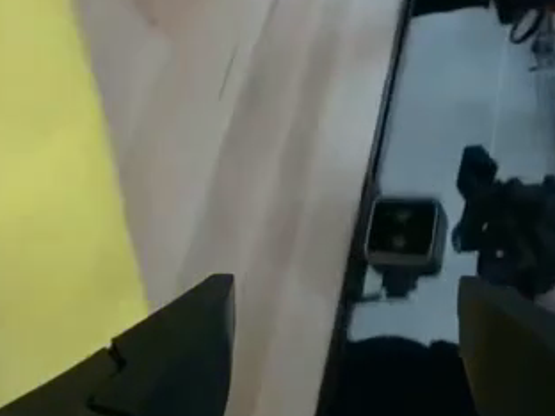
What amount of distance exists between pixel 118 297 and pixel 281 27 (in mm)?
165

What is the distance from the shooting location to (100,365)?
7.1 cm

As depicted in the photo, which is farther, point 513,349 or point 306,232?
point 306,232

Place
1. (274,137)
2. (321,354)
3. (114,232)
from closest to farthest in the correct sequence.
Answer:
(114,232) < (274,137) < (321,354)

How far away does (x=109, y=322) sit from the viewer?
0.21m

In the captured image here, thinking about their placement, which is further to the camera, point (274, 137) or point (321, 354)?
point (321, 354)

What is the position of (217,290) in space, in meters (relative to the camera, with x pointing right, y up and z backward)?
(-0.010, -0.014, -0.098)

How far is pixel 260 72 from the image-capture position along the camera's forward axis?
283 mm

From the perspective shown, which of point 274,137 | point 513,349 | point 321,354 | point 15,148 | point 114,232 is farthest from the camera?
point 321,354

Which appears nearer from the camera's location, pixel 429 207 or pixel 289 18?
pixel 289 18

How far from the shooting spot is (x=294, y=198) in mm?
309

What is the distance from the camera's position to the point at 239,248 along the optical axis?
0.27 m

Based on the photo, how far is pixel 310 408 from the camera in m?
0.33

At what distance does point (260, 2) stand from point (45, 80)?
0.438 feet

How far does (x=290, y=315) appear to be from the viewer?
30.9cm

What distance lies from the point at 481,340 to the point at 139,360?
54 millimetres

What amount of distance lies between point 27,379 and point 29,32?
0.11 metres

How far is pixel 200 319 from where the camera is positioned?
0.282 feet

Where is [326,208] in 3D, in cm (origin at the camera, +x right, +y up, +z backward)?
(2.9, 0.0, -34.0)

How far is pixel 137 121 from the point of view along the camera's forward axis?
0.710 feet

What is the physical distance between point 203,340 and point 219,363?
11 mm

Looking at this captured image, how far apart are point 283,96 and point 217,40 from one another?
57mm

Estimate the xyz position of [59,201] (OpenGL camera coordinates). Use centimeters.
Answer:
(-7.1, 0.2, -18.8)
